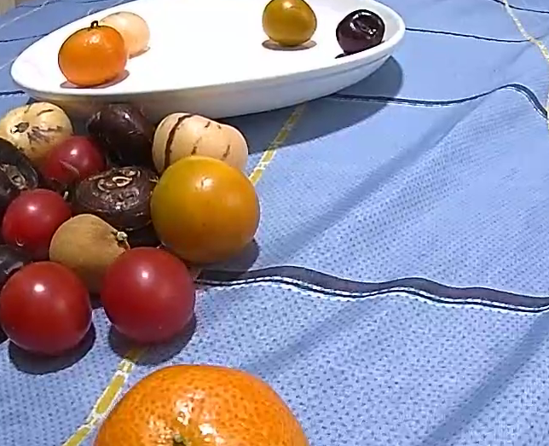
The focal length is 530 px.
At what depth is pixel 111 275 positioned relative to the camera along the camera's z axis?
155mm

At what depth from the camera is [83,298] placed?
0.503ft

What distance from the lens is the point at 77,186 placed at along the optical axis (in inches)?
8.08

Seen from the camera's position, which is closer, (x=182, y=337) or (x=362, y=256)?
(x=182, y=337)

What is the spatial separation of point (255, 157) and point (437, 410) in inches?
6.02

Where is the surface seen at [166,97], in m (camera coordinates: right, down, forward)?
(-0.048, -0.059, 0.235)

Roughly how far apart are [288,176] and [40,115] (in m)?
0.123

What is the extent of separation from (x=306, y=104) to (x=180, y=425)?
0.234m

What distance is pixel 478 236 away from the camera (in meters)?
0.195

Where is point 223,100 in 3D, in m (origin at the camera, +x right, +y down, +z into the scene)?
(-0.022, -0.058, 0.241)

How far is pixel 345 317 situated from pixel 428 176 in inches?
3.59

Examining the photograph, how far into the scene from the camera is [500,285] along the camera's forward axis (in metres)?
0.172

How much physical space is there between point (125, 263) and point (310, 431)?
74 mm

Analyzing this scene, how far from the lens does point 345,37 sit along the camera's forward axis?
31.9 cm

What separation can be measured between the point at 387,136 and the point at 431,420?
6.44 inches

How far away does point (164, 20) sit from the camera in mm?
415

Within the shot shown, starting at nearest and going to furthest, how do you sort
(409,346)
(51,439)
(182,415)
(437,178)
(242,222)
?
(182,415) → (51,439) → (409,346) → (242,222) → (437,178)

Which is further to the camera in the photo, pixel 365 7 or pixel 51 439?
pixel 365 7

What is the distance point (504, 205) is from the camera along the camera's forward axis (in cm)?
21.2

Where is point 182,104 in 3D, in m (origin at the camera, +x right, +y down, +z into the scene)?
(-0.041, -0.056, 0.239)

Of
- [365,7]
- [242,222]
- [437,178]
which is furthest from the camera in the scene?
[365,7]

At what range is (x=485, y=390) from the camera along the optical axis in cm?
13.5

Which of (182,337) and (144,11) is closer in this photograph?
(182,337)
